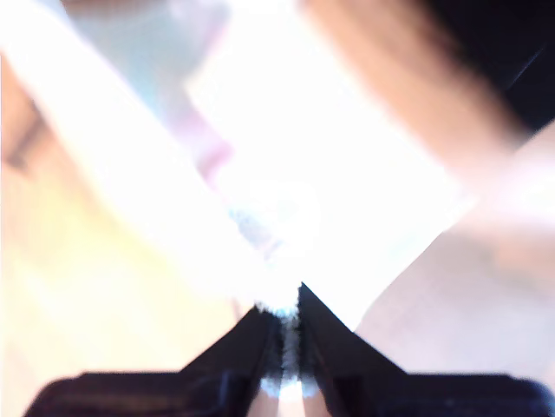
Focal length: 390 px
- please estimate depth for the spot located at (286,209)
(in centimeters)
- ~24.7 centimetres
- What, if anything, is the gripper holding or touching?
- Something pale and bluish-white seems to be between the dark jaws, but it's too blurred and overexposed to tell what it is.
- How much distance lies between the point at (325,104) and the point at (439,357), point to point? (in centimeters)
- ~17.4 centimetres
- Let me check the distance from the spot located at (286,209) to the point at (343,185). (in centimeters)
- ~4.0 centimetres
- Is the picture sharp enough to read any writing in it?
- No, it's too blurry and bright.
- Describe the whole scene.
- The photo is very overexposed and blurry, with dark gripper jaws meeting at the bottom. A big, bright white area fills the middle, with a pale tan surface on the left and a greyish area at the lower right. There are faint blue and pink patches near the upper left and a black area in the top right corner.
